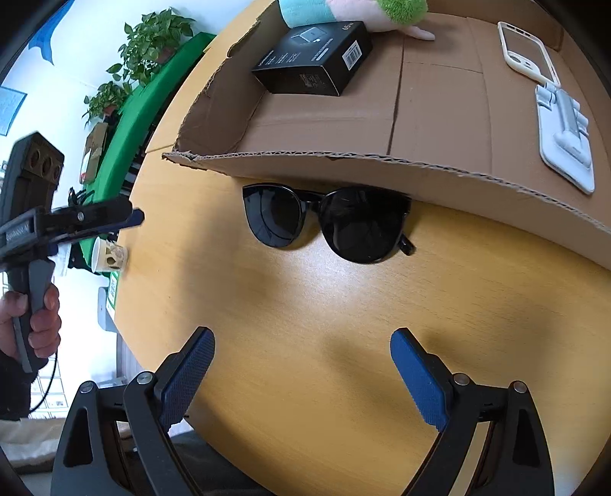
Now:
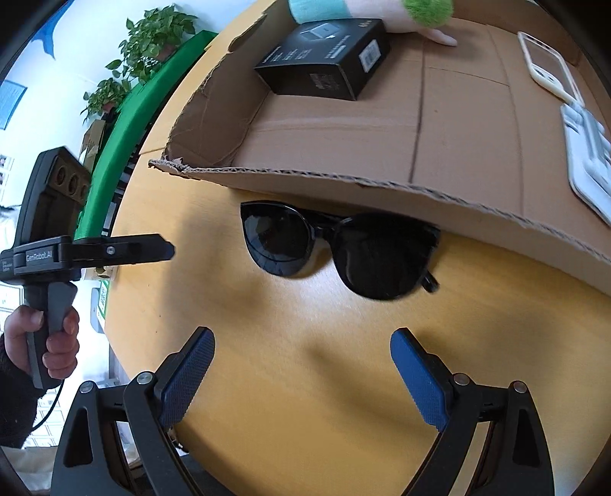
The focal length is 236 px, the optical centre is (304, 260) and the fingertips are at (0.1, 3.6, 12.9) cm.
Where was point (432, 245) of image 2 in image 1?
[404, 211]
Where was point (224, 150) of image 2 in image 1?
[227, 144]
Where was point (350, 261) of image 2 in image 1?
[336, 230]
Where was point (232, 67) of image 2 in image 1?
[231, 71]
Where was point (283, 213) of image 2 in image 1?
[278, 192]
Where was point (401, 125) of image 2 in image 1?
[380, 114]
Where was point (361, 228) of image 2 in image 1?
[344, 201]
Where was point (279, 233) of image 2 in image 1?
[275, 209]
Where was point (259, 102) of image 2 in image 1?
[257, 101]
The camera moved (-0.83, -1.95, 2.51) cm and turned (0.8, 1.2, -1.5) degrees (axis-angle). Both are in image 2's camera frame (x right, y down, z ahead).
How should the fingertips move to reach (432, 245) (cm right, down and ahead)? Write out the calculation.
In image 1: (404, 211)
Lens distortion: too large to triangulate
Depth by eye ≈ 12.3 cm
Right of the camera ≈ 7.4 cm
Down from the camera ≈ -0.9 cm
Offset = (right, down, depth) - fingertips = (7.4, -0.9, 12.3) - (0.1, 3.6, 12.9) = (7.3, -4.5, -0.6) cm
Between the fingers? no
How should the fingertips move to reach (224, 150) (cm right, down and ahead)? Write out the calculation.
In image 1: (227, 144)
Lens distortion: too large to triangulate
Depth by eye ≈ 20.7 cm
Right of the camera ≈ -8.0 cm
Down from the camera ≈ -11.0 cm
Offset = (right, down, depth) - fingertips = (-8.0, -11.0, 20.7) - (0.1, 3.6, 12.9) = (-8.1, -14.6, 7.8) cm
Between the fingers? no
